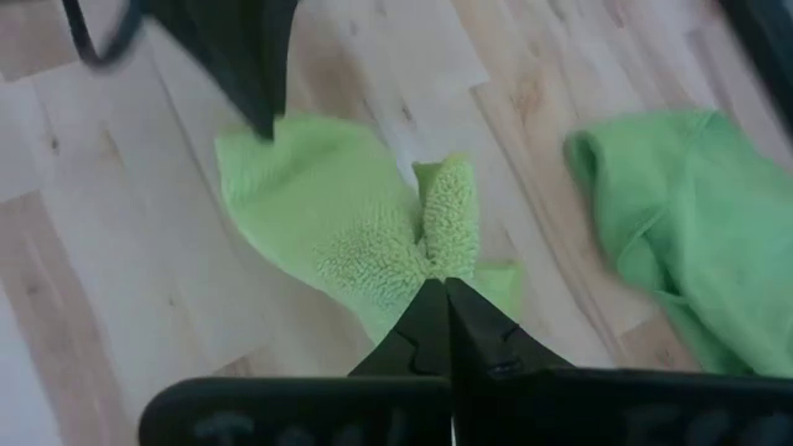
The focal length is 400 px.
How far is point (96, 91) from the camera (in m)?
0.266
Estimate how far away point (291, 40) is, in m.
0.290
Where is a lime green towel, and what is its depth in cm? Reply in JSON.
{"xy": [692, 198], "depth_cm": 27.9}
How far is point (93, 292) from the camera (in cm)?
24.9
